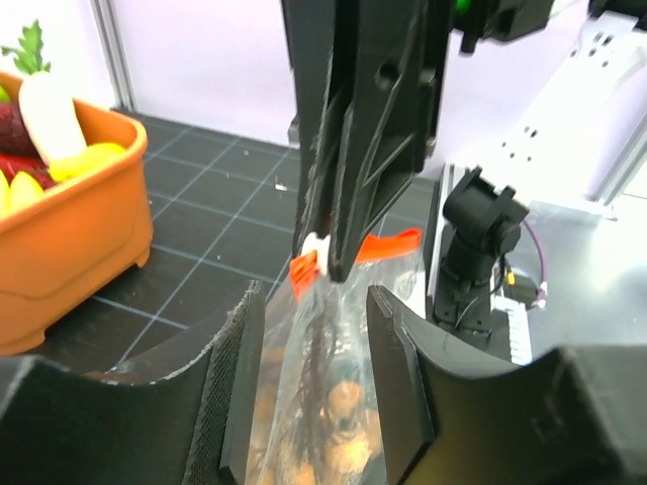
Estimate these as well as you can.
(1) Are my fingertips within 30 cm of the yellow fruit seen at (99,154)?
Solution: No
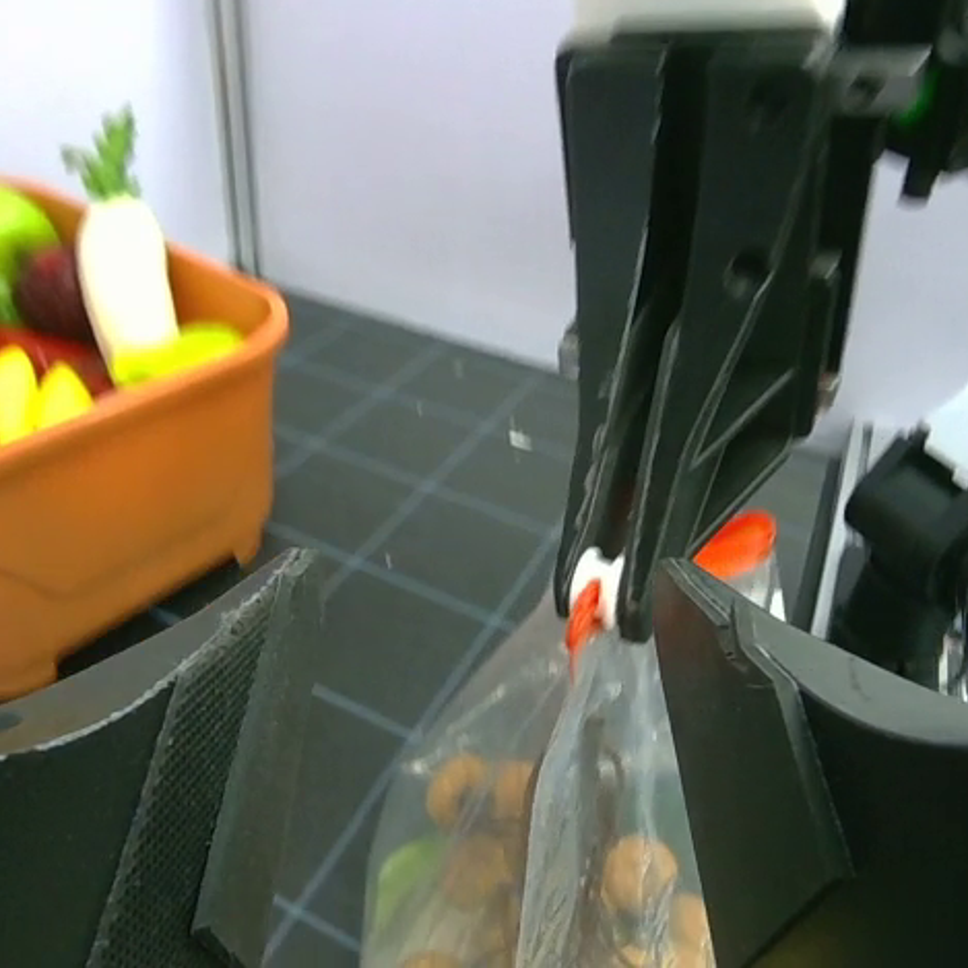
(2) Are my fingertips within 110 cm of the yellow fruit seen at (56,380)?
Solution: Yes
